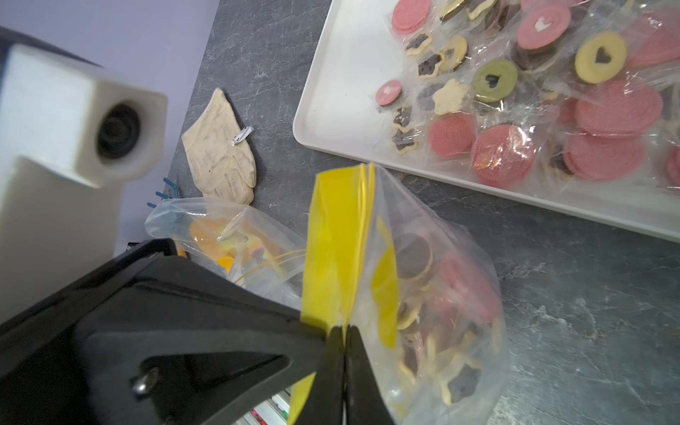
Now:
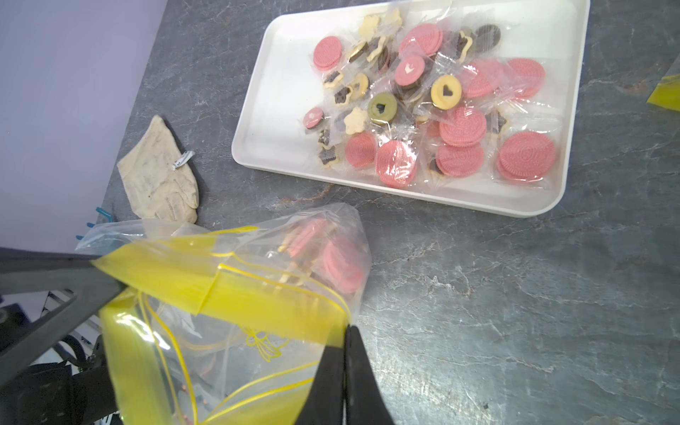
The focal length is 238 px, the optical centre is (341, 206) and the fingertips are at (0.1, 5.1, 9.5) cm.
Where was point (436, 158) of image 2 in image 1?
[566, 151]
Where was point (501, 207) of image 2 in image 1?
[665, 228]
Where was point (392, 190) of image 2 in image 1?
[490, 188]
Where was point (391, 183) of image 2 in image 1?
[491, 180]
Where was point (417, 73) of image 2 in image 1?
[556, 30]
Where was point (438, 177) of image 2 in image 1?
[563, 177]
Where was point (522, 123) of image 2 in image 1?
out of view
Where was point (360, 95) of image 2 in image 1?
[453, 64]
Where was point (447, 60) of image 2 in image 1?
[609, 8]
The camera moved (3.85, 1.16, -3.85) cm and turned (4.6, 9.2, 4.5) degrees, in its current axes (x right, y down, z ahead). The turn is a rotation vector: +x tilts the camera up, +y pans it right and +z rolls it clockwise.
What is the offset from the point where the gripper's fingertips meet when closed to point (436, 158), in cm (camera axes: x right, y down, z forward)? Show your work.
Same point in image 1: (566, 151)
Lens distortion: small
With the camera's turn undone = (566, 151) rotated by (-4.6, -9.2, -4.5) degrees = (496, 162)
Shift in x = 496 - 436 = 60 px
Pixels from centre = 496 - 341 = 155 px
Depth = (focal length * move right - pixels from centre * move ahead) / shift = (238 * 3.85 - 155 * (-3.85)) / 60 = (916.3 - (-596.75)) / 60 = 1513.05 / 60 = 25.2 cm
Right of the camera ≈ 10.1 cm
Down from the camera ≈ -4.8 cm
From the fingertips = (right, down, depth) - fingertips = (10.1, -4.8, 25.2) - (0.1, 5.1, 9.5) = (10.0, -9.9, 15.7) cm
Between the fingers? no
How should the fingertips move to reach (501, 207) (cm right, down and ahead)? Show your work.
Same point in image 1: (665, 228)
Lens distortion: small
With the camera's turn undone = (665, 228) rotated by (-4.6, -9.2, -4.5) degrees = (578, 222)
Shift in x = 578 - 501 = 77 px
Pixels from centre = 578 - 341 = 237 px
Depth = (focal length * move right - pixels from centre * move ahead) / shift = (238 * 3.85 - 237 * (-3.85)) / 77 = (916.3 - (-912.45)) / 77 = 1828.75 / 77 = 23.8 cm
Right of the camera = (x - centre x) * depth / focal length = (501 - 341) * 23.8 / 238 = 16.0 cm
Down from the camera = (y - centre y) * depth / focal length = (207 - 206) * 23.8 / 238 = 0.1 cm
From the fingertips = (right, down, depth) - fingertips = (16.0, 0.1, 23.8) - (0.1, 5.1, 9.5) = (15.9, -5.0, 14.3) cm
Between the fingers? no
